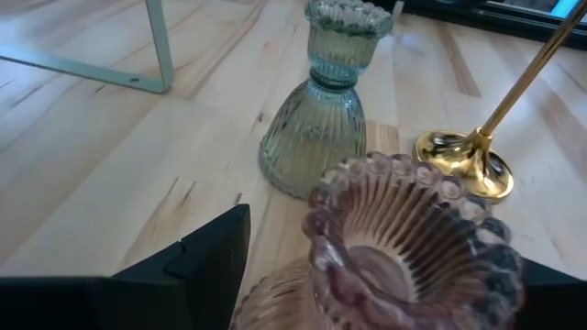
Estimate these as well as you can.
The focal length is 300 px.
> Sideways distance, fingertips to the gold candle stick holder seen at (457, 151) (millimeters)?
99 millimeters right
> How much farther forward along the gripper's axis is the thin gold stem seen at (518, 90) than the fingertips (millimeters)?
77 millimeters
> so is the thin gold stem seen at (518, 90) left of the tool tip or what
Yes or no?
No
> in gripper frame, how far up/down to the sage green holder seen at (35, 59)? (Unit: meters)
0.057 meters up
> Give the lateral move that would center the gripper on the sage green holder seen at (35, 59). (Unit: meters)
0.220 meters left
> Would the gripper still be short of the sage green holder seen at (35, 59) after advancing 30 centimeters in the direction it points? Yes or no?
No
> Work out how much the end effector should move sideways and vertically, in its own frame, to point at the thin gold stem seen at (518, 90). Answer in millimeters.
117 millimeters right, 40 millimeters up
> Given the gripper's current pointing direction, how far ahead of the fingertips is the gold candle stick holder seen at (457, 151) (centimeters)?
9.6 centimeters
